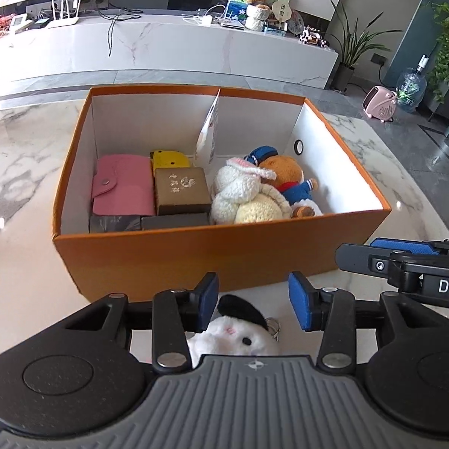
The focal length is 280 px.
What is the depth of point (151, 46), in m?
1.31
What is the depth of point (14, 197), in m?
0.27
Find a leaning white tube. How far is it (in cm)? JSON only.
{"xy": [209, 133], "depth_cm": 32.2}
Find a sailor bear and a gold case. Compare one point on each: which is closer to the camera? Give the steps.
Sailor bear: at (288, 178), depth ~ 33.6 cm
Gold case: at (181, 189), depth ~ 29.8 cm
Compare the depths: 29.8 < 33.6
Answer: gold case
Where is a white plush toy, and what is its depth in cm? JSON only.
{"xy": [236, 332], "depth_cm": 19.7}
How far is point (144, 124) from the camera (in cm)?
32.9
